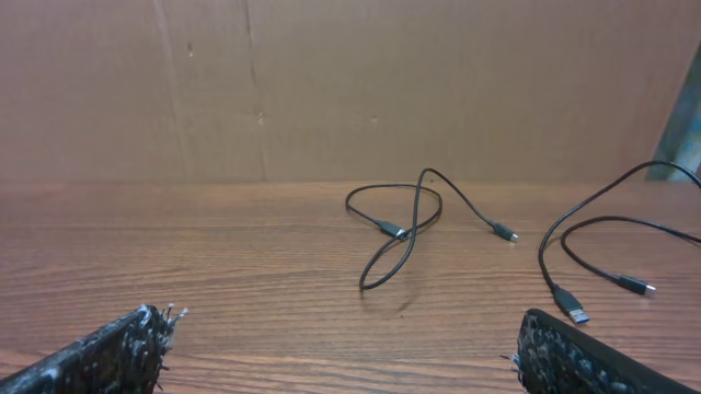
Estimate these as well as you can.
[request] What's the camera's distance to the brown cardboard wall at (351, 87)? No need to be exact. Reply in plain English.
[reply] The brown cardboard wall at (351, 87) sits about 572 mm away.
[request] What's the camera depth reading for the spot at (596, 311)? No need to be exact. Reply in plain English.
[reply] About 342 mm.
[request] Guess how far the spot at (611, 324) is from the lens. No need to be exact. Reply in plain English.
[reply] That's 327 mm.
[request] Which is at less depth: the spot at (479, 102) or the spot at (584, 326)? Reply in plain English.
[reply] Pretty sure it's the spot at (584, 326).
